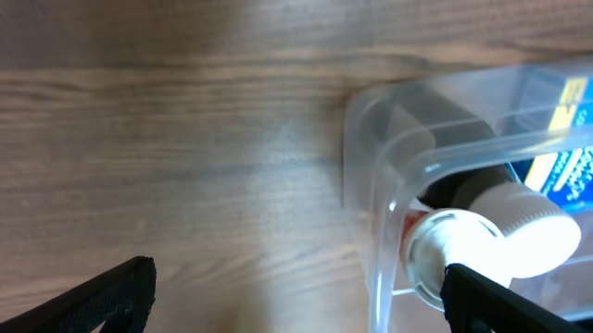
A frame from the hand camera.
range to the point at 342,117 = 19 centimeters
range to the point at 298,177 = 22 centimeters
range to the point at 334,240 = 26 centimeters
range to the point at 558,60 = 19 centimeters
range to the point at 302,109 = 19 centimeters
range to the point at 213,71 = 17 centimeters
